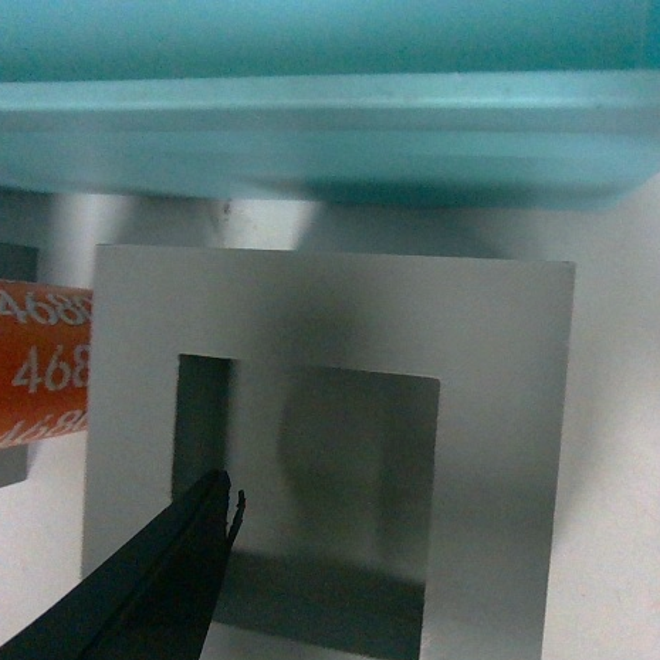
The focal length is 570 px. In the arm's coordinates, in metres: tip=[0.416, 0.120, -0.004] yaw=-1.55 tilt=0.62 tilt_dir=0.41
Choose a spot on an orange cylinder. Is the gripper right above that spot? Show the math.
Orange cylinder: at (12, 339)
Spot straight below the gripper: (434, 474)
Error right in the image ≈ -0.107 m
Error up in the image ≈ 0.024 m
Image right, in the arm's axes = (cos(yaw), sin(yaw)) = (cos(-1.55), sin(-1.55)) = (0.021, -1.000)
Image up, in the arm's axes = (-sin(yaw), cos(yaw)) = (1.000, 0.021)
Move = error right × image right + error up × image up = -0.107 × (0.021, -1.000) + 0.024 × (1.000, 0.021) = (0.022, 0.108) m
Target = tip + move = (0.416, 0.120) + (0.022, 0.108) = (0.438, 0.228) m
Distance to move = √(0.022² + 0.108²) = 0.110 m
Lined up (within 0.02 m)? 0.110 ≥ 0.02, so no
